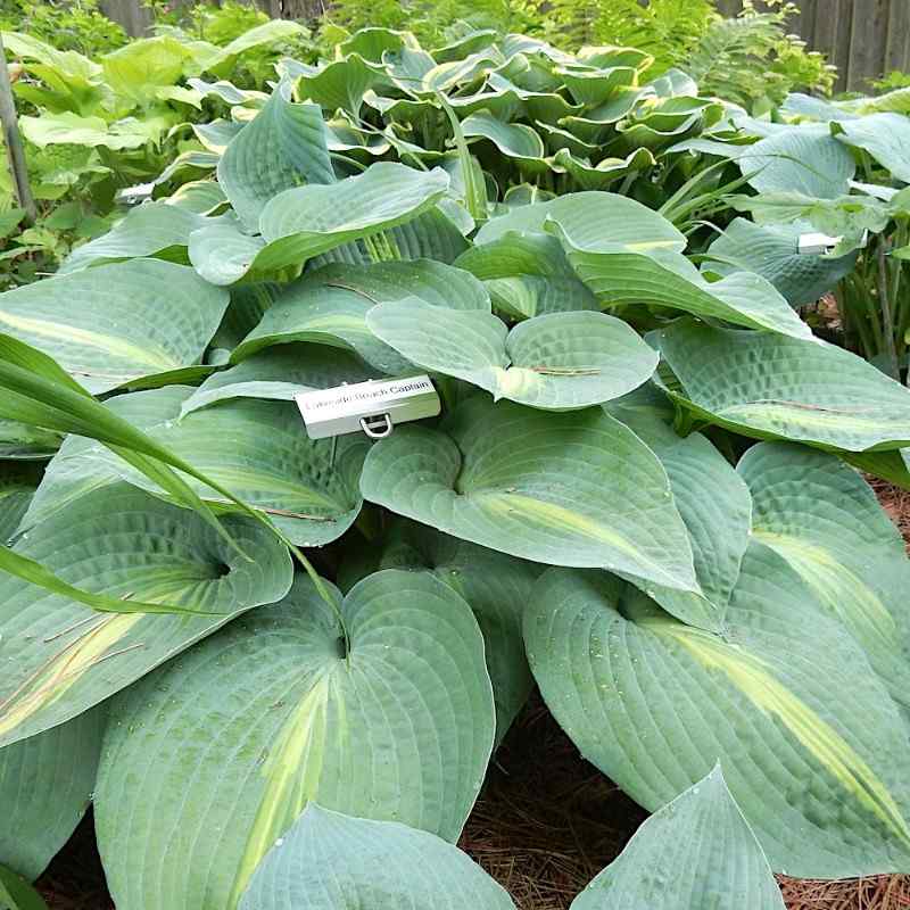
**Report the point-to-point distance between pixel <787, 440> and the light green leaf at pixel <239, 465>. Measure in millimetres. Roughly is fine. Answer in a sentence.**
Pixel <787, 440> and the light green leaf at pixel <239, 465> are 371mm apart.

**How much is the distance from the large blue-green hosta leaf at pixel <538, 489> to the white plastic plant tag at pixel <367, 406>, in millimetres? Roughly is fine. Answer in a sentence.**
Between the large blue-green hosta leaf at pixel <538, 489> and the white plastic plant tag at pixel <367, 406>, the distance is 120mm.

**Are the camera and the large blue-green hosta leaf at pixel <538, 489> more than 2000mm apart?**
No

